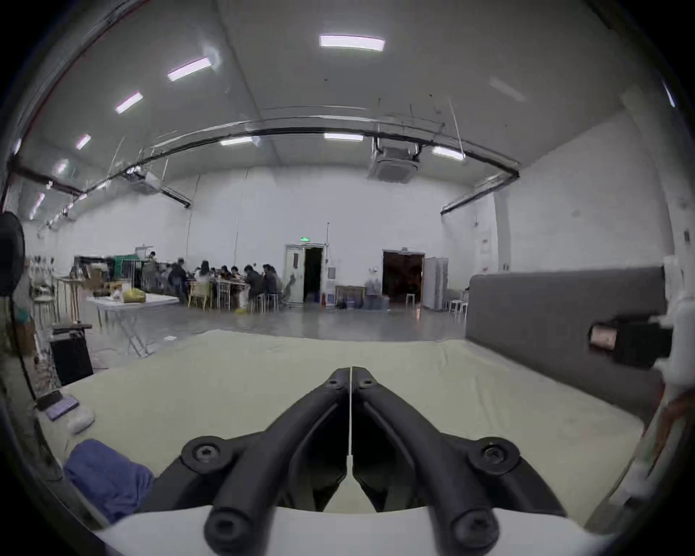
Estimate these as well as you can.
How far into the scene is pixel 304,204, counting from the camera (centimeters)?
715.2 centimeters

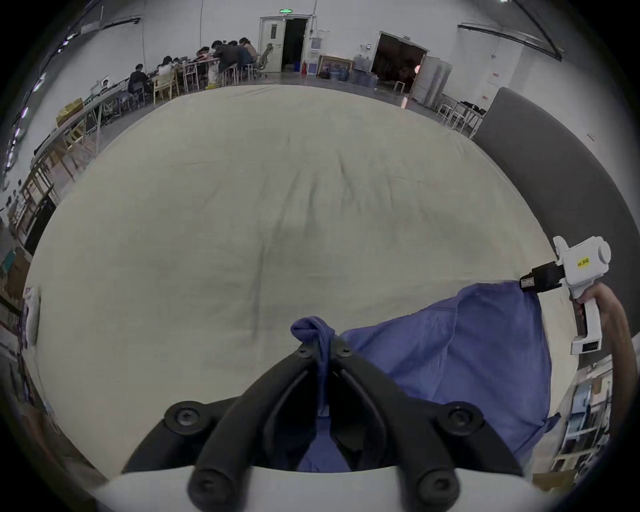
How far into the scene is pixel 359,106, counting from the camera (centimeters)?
62.6 centimeters

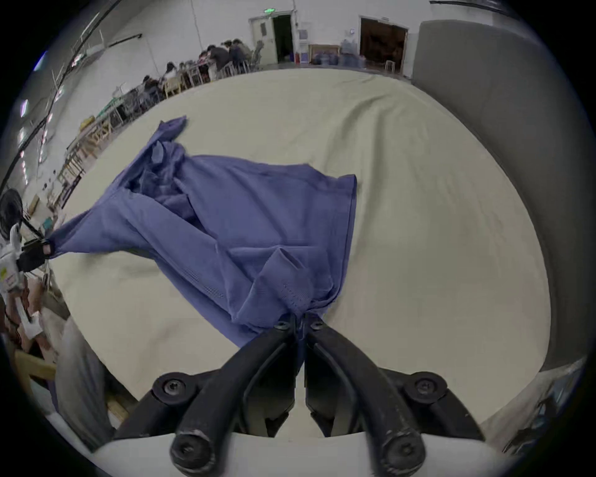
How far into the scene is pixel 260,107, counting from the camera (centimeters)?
37.0 centimeters

